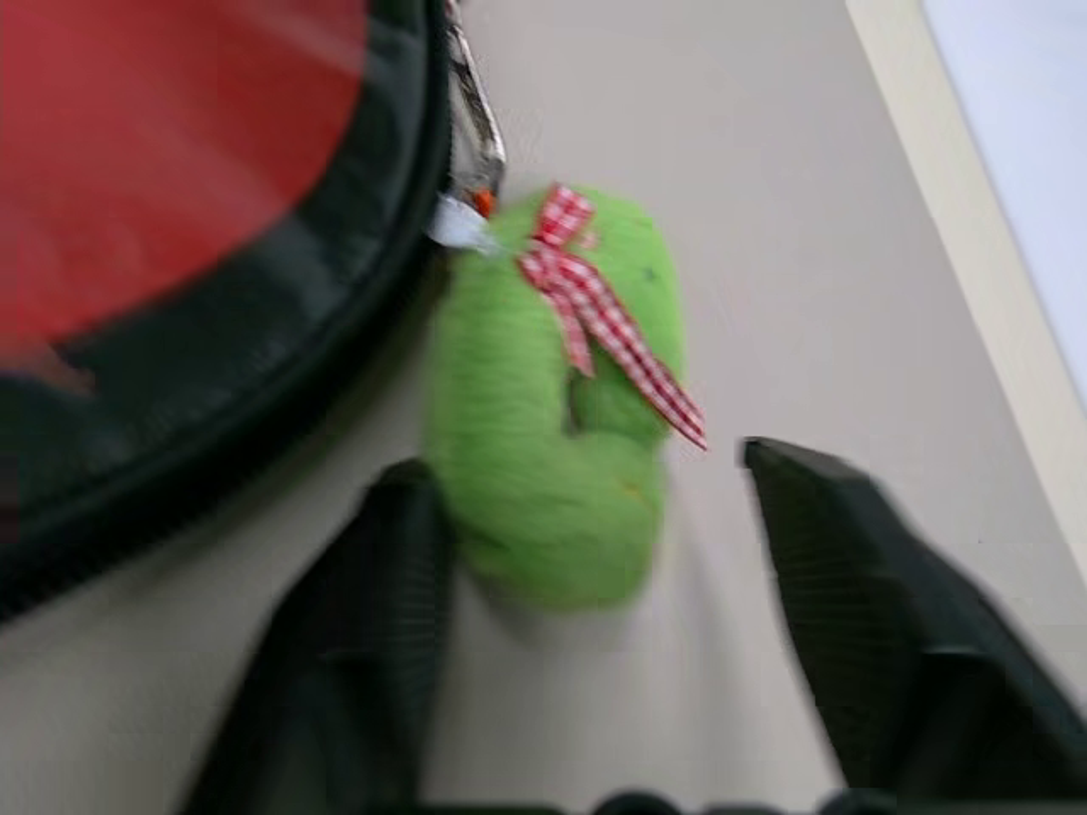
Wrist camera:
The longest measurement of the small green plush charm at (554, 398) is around 67 mm.
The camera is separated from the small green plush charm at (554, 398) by 93 mm.
